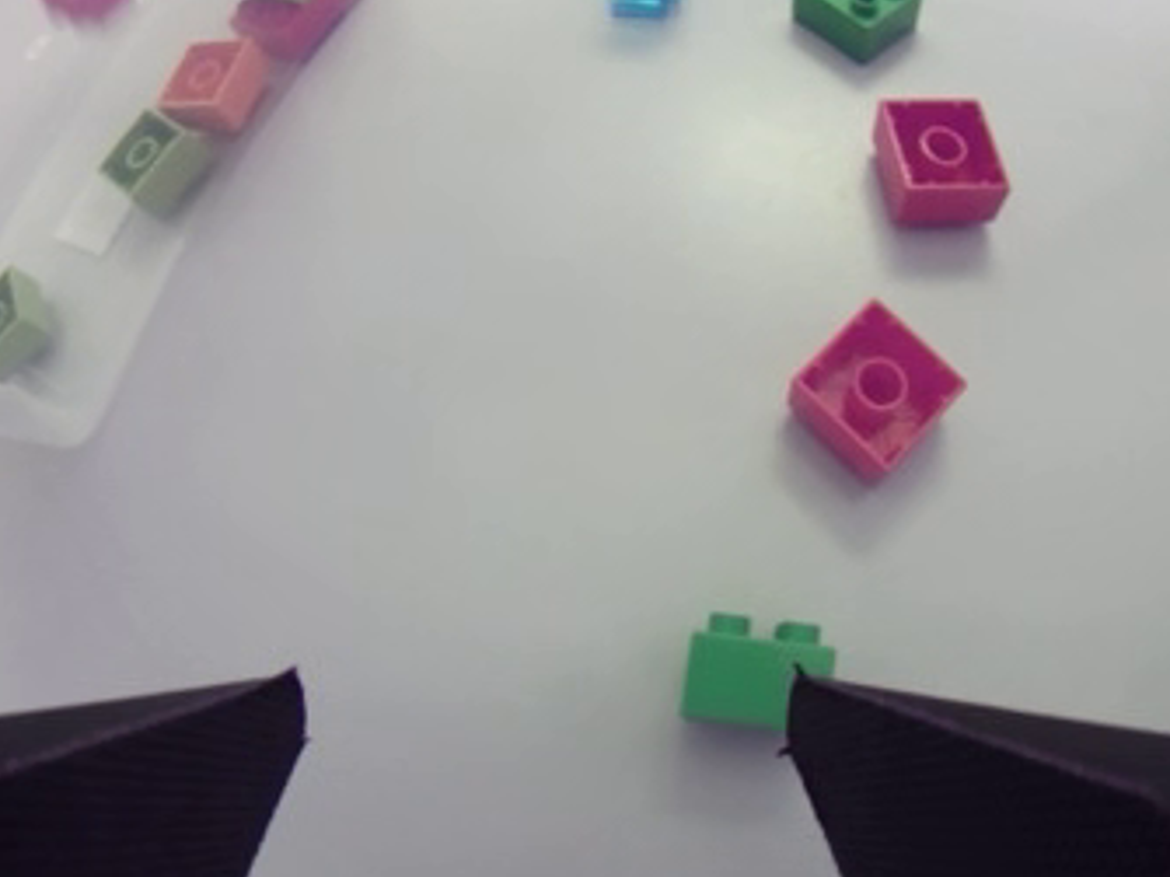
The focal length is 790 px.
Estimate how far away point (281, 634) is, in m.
0.219
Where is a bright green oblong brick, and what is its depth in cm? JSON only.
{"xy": [759, 669], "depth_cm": 16.0}
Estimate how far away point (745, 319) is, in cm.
20.8
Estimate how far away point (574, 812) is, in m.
0.192
